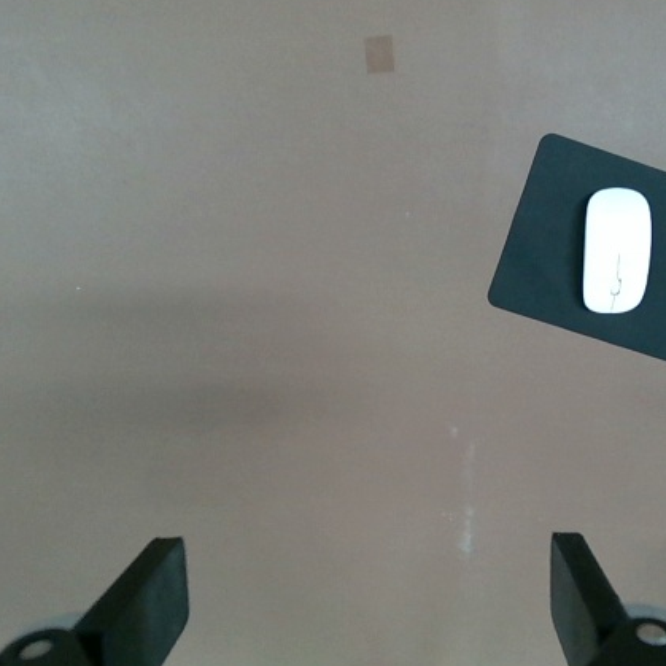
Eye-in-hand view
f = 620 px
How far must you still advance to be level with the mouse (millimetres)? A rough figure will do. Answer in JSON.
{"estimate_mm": 388}
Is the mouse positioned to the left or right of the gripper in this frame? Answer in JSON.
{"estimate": "right"}
